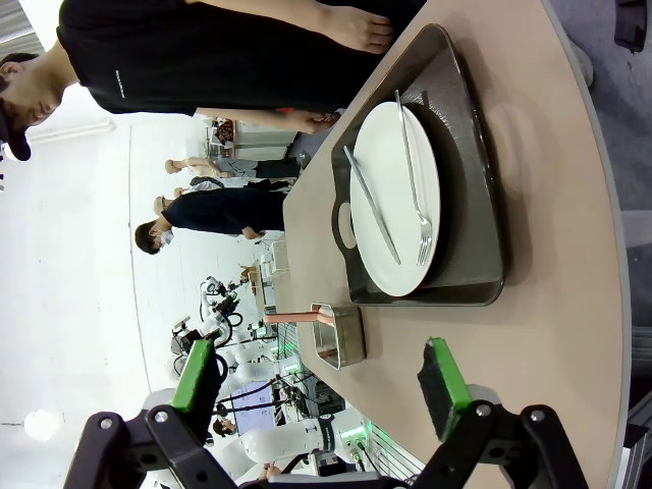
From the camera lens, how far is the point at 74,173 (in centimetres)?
382.4

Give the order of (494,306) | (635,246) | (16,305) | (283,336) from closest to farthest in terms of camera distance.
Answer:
1. (494,306)
2. (635,246)
3. (283,336)
4. (16,305)

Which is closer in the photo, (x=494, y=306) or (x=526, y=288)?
(x=526, y=288)

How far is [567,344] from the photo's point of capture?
0.813 feet

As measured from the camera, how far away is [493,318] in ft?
1.111

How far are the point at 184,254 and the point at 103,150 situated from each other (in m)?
1.744

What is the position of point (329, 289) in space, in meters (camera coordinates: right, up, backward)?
(0.006, -0.089, -0.873)

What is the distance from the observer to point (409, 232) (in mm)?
459

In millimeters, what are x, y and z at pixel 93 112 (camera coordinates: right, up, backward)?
(-2891, 1730, -3682)

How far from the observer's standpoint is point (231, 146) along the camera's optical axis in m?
4.037

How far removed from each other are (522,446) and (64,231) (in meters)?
4.984

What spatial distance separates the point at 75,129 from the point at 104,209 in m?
1.160

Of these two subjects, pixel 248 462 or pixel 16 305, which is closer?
pixel 248 462

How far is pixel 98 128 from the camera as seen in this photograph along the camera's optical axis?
3.913 meters

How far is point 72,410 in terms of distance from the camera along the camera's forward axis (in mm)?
3728

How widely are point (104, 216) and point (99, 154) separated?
809mm

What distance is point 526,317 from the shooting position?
29.5 cm

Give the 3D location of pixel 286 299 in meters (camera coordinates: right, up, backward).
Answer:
(-0.275, -0.317, -2.487)

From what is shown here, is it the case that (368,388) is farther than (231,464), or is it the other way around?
(231,464)

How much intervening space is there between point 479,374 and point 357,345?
12.92 inches

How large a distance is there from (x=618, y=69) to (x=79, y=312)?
5.183 m

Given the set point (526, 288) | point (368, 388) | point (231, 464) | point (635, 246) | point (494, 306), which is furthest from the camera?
point (231, 464)

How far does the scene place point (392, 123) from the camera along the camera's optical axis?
0.457 m
